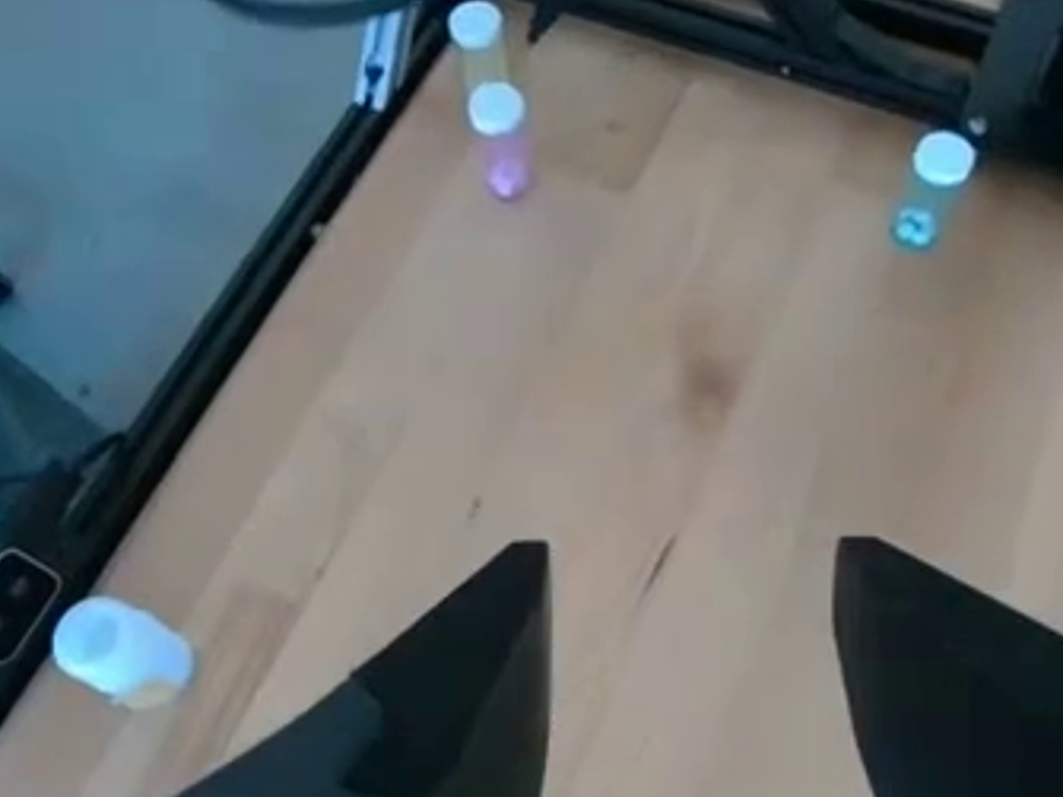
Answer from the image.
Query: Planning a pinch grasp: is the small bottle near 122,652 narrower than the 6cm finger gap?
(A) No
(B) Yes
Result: B
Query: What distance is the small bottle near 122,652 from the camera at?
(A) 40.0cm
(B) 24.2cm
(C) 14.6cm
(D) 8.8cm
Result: A
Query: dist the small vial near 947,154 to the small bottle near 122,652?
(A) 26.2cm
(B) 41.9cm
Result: B
